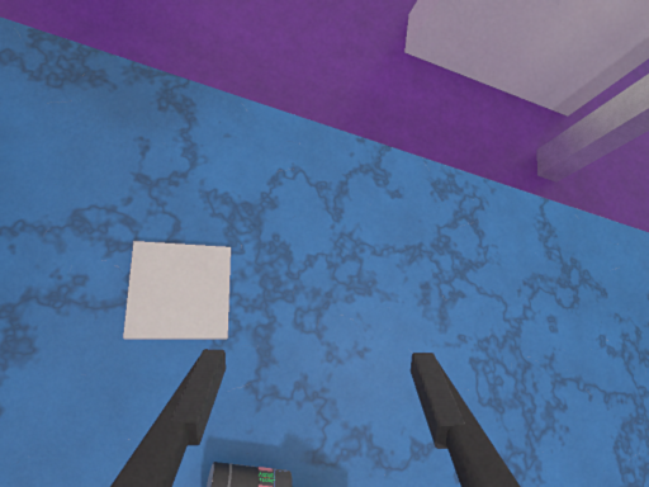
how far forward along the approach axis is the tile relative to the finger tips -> 229 mm
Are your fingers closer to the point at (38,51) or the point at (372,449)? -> the point at (372,449)
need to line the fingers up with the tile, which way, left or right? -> left
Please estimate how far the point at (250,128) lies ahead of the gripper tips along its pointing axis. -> 356 mm
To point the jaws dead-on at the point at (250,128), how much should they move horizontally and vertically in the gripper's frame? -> 72 mm left, then 47 mm up
